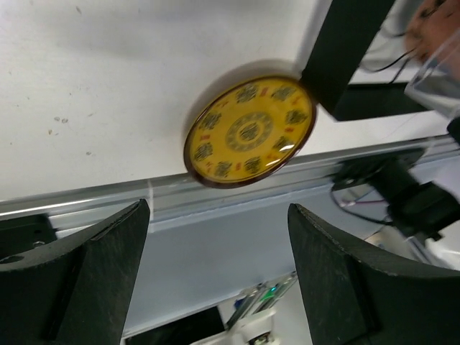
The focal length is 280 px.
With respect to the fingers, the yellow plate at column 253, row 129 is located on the right.
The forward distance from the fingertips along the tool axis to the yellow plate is 14.9 centimeters.
